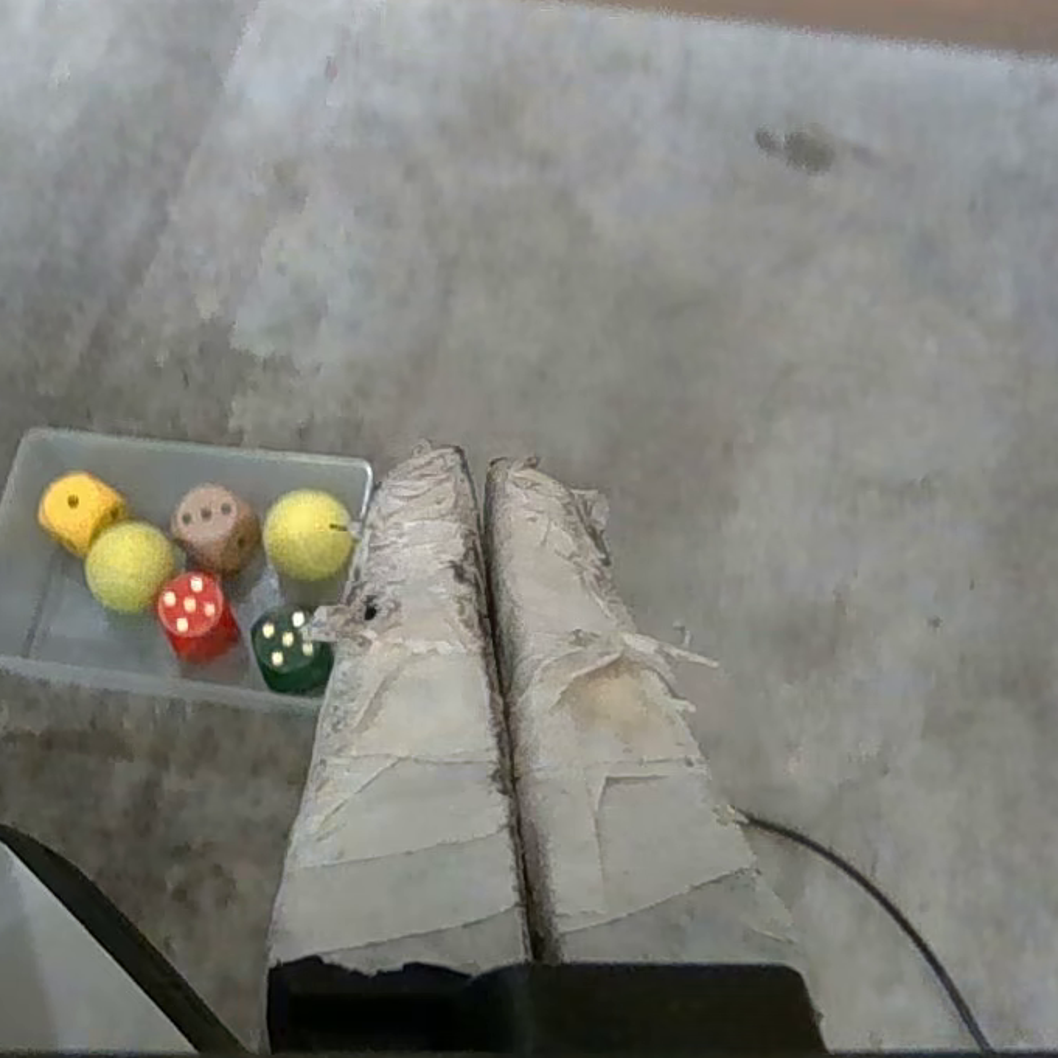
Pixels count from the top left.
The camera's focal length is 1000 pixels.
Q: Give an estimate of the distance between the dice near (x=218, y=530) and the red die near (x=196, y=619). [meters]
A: 0.069 meters
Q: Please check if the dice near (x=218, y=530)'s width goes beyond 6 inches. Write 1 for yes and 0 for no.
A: 0
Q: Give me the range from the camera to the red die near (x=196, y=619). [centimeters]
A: 70.2 centimeters
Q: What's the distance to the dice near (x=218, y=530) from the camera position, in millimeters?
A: 728 millimeters
